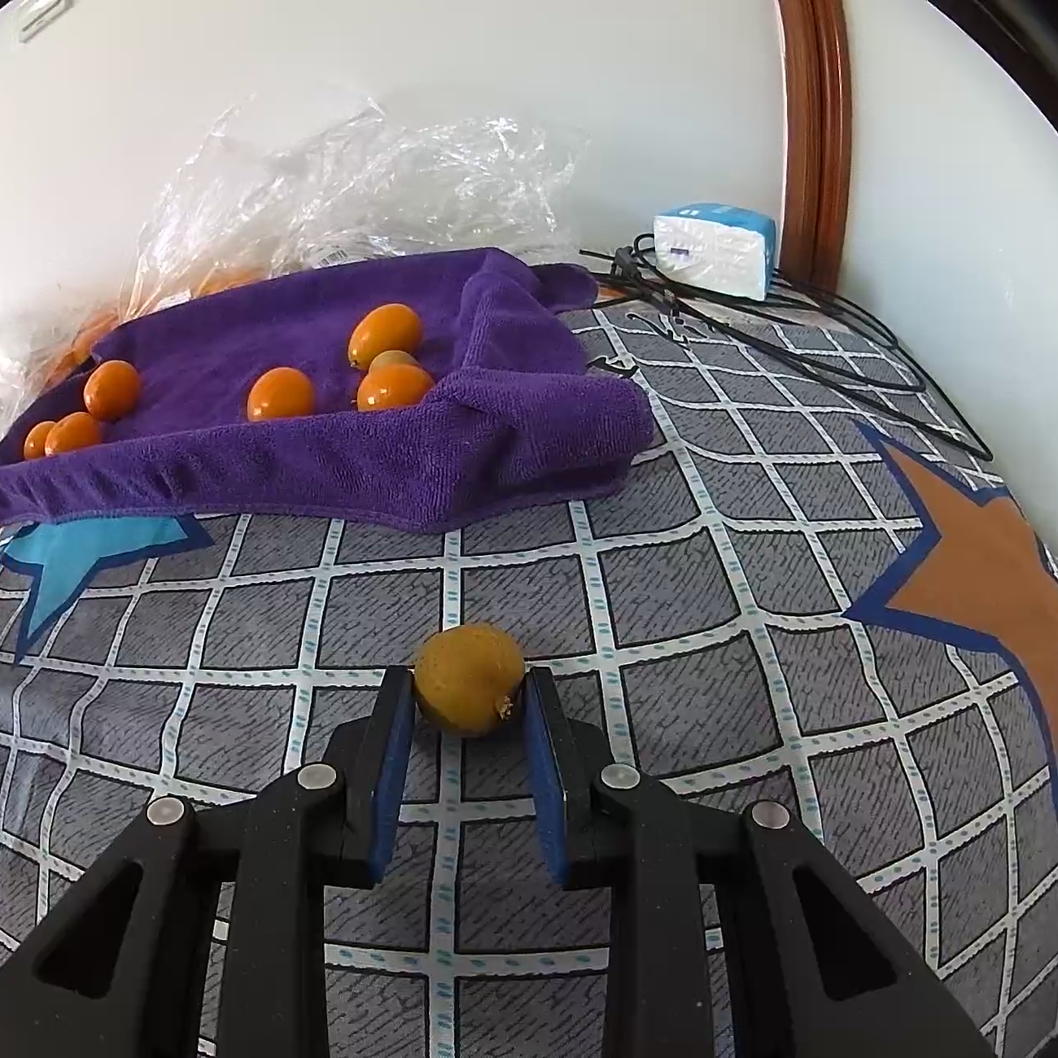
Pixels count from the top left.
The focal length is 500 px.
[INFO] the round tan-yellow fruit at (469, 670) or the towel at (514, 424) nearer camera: The round tan-yellow fruit.
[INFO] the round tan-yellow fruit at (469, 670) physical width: 2.4cm.
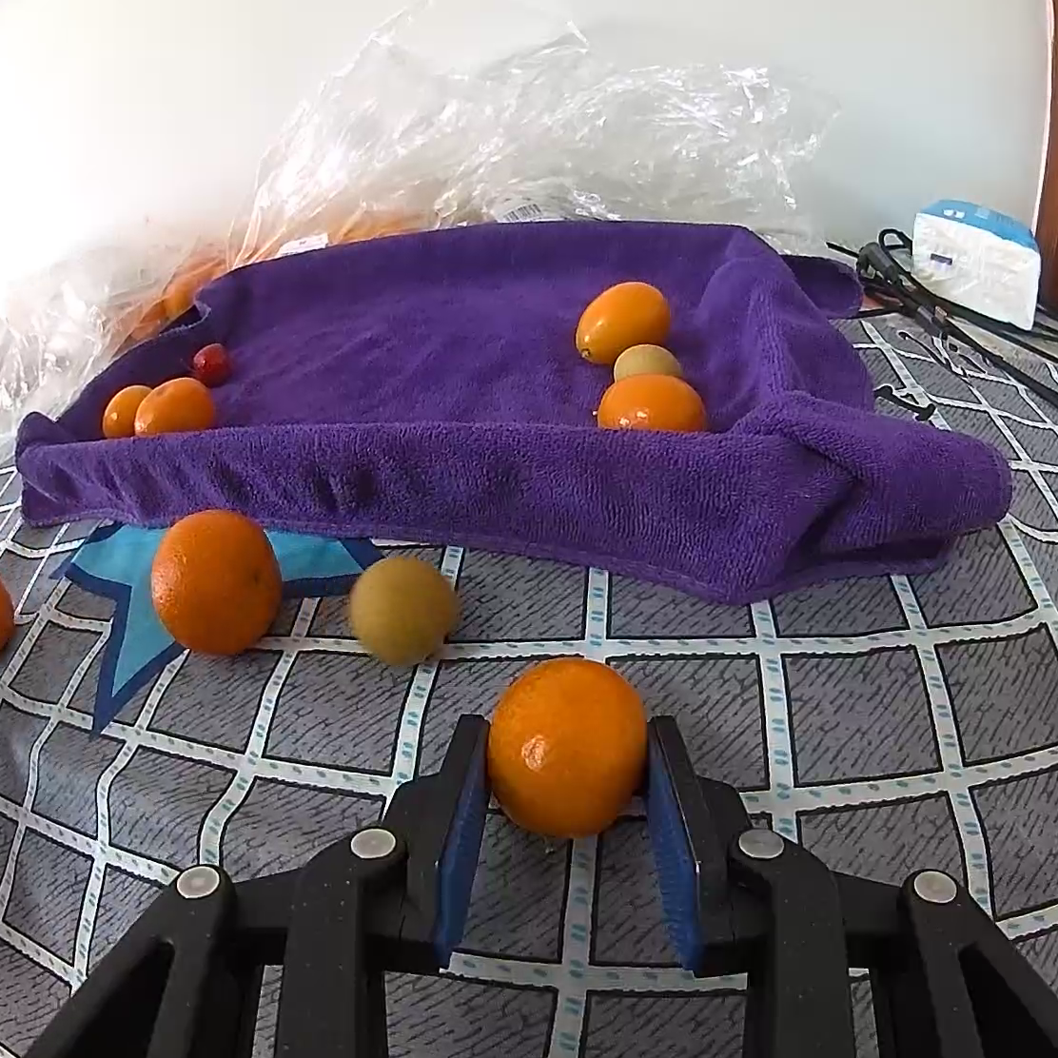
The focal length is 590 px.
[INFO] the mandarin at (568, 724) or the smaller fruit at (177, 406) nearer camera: The mandarin.
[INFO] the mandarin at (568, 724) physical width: 2.9cm.
